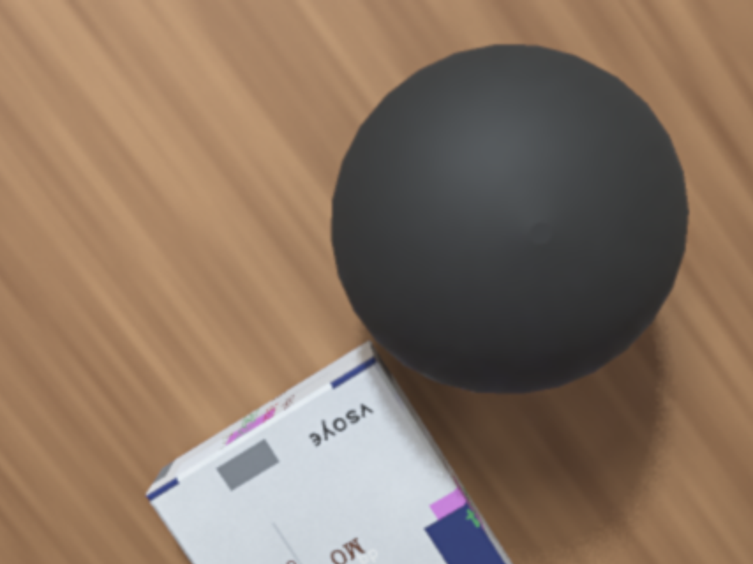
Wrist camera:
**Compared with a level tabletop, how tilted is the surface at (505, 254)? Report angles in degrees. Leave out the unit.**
10

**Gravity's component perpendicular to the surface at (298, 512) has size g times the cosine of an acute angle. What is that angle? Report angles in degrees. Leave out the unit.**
0

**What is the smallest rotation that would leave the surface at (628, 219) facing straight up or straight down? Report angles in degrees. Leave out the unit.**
24

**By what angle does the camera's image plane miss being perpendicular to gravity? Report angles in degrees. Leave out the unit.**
7

